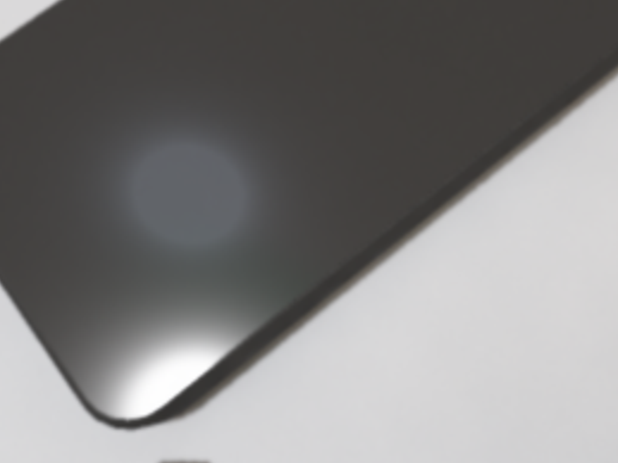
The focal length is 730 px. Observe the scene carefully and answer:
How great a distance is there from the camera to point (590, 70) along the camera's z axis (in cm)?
11.6

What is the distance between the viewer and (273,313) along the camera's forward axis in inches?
4.77

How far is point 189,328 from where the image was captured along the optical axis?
0.406 feet

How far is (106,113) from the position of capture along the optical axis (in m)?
0.13

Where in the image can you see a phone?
(332, 48)

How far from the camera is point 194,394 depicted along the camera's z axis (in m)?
0.12
